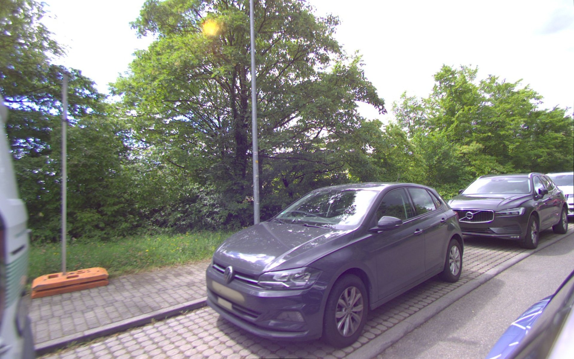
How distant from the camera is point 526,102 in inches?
827

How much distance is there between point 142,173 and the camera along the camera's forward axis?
355 inches

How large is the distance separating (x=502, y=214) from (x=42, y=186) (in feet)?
36.0

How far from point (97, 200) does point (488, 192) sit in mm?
10412

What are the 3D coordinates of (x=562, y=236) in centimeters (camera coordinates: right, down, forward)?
(698, 145, 742)

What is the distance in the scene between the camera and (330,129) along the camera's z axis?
944cm

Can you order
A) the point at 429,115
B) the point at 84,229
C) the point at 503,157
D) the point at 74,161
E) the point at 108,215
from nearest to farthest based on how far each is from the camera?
the point at 74,161 → the point at 84,229 → the point at 108,215 → the point at 503,157 → the point at 429,115

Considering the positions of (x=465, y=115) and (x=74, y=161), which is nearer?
(x=74, y=161)

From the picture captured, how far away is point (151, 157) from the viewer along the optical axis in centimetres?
909

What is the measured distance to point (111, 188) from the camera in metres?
8.66

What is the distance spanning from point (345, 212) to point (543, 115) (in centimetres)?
2604

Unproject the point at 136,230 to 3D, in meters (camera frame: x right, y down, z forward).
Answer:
(-4.55, 1.62, 9.19)

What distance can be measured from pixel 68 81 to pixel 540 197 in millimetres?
9389

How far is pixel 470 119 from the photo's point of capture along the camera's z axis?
22558mm

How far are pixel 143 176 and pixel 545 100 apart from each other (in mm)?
29344

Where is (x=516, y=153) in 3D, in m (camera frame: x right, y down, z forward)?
(16.83, -1.59, 21.38)

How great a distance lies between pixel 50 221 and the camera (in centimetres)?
782

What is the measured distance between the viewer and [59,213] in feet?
26.2

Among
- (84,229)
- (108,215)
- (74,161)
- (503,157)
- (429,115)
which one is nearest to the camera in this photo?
(74,161)

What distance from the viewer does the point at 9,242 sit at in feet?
25.1

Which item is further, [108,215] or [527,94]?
[527,94]

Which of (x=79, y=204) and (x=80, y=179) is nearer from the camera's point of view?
(x=80, y=179)

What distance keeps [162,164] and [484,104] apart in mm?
22216
